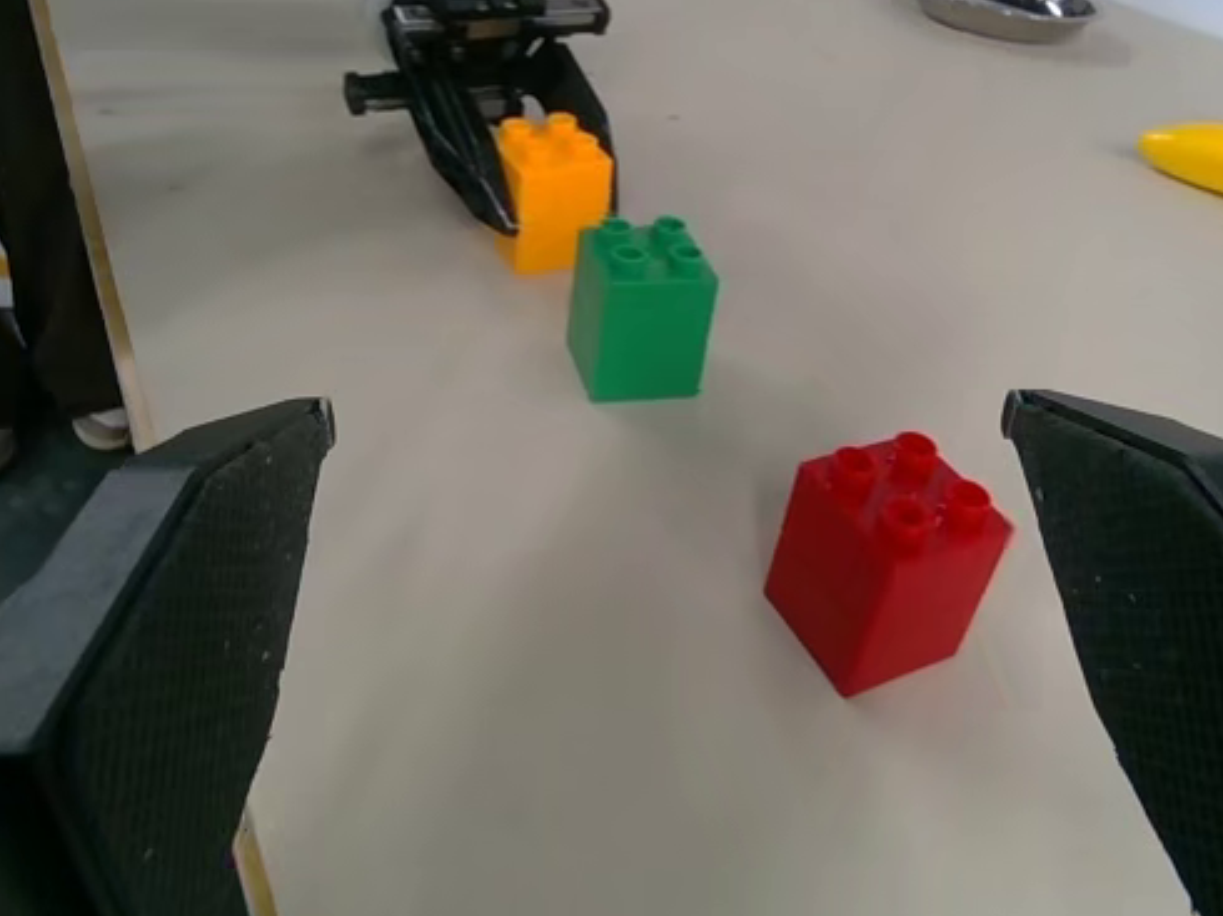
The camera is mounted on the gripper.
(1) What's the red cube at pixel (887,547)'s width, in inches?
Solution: 1.9 inches
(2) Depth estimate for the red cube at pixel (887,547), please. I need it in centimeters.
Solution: 18.4 centimeters
